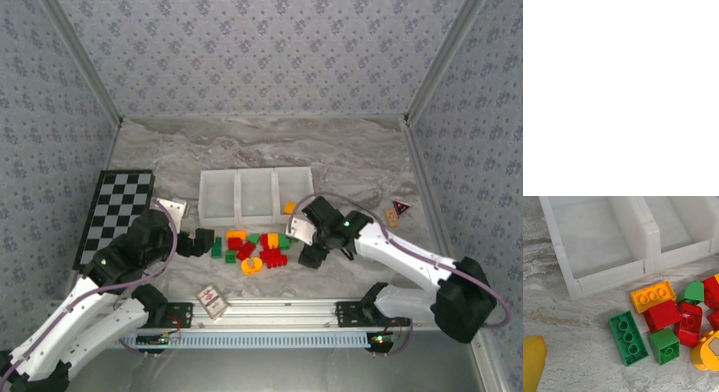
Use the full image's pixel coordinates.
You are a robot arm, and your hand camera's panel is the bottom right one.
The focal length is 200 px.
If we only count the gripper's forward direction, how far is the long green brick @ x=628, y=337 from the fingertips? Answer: 133 mm
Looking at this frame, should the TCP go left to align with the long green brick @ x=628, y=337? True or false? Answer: true
